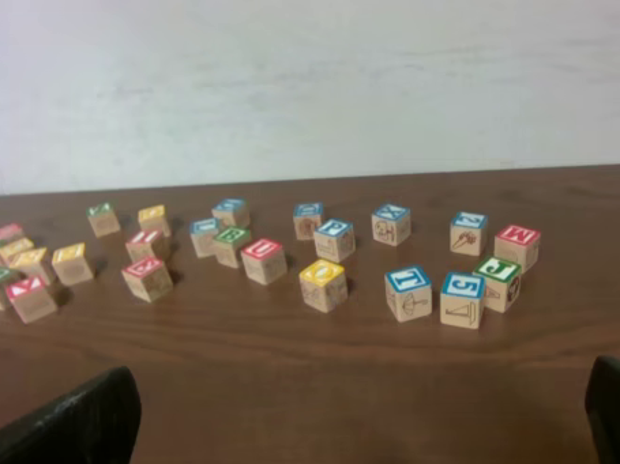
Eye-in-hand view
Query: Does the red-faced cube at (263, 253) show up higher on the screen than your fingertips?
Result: Yes.
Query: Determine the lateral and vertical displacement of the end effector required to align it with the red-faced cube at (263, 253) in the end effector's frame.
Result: You'd move 3.4 inches to the left and 4.4 inches down.
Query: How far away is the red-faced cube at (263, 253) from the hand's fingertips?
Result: My estimate: 13.1 inches.
